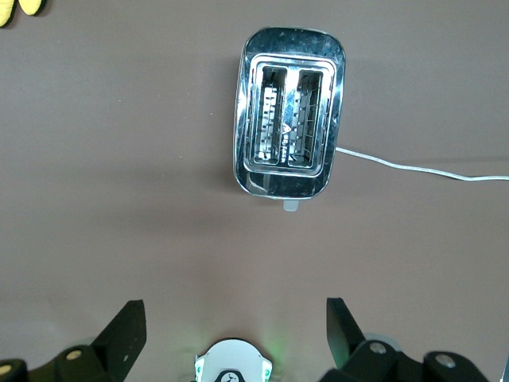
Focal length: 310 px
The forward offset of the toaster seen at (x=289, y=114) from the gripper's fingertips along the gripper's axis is 0.301 m.
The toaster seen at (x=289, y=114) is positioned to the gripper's right.
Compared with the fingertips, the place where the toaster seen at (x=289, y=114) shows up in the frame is higher.
